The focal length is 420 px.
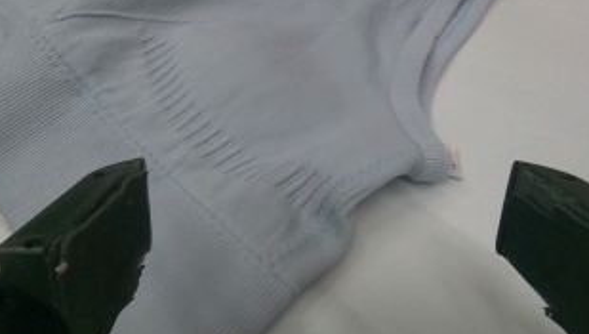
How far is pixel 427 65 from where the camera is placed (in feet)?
0.703

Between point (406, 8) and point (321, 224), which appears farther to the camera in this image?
point (406, 8)

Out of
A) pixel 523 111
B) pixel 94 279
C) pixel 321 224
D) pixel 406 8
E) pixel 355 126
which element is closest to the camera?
pixel 94 279

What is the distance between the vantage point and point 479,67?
0.223 metres

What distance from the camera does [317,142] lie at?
168 mm

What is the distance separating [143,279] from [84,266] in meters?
0.075

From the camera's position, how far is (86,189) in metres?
0.075

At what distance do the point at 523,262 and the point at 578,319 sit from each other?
15mm

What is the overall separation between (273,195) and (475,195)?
0.082 metres

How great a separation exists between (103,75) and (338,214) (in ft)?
0.394

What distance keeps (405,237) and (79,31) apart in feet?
0.543

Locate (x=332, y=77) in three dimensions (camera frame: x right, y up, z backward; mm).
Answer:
(18, 43, -197)

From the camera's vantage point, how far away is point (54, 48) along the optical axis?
17.6 cm

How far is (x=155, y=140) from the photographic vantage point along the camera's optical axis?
6.57 inches

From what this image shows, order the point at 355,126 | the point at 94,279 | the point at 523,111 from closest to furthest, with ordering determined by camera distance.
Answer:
the point at 94,279
the point at 355,126
the point at 523,111

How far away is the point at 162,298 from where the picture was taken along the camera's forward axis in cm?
13.1

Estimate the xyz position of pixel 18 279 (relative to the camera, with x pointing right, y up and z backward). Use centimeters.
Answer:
(-4.0, -1.6, -5.9)

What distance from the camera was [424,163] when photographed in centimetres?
15.8

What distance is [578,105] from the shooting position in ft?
0.670

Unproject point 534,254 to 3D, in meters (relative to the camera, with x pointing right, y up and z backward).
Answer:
(0.048, -0.018, -0.085)

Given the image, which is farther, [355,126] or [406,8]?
[406,8]

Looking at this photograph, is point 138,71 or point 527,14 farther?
point 527,14

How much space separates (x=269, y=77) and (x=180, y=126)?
4.9 cm
